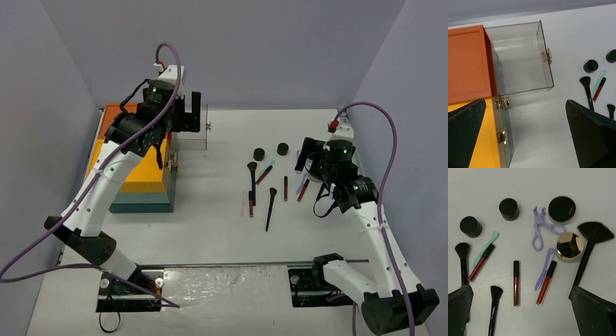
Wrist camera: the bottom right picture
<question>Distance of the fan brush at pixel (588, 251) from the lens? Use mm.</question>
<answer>372 mm</answer>
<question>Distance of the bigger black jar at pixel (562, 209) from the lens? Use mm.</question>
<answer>384 mm</answer>
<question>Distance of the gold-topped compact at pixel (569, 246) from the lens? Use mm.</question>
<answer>347 mm</answer>
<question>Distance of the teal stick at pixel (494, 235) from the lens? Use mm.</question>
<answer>416 mm</answer>
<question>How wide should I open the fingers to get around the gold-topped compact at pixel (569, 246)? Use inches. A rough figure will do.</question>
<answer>2 in</answer>
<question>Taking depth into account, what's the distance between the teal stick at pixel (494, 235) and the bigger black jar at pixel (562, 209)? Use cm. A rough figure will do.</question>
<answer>17 cm</answer>
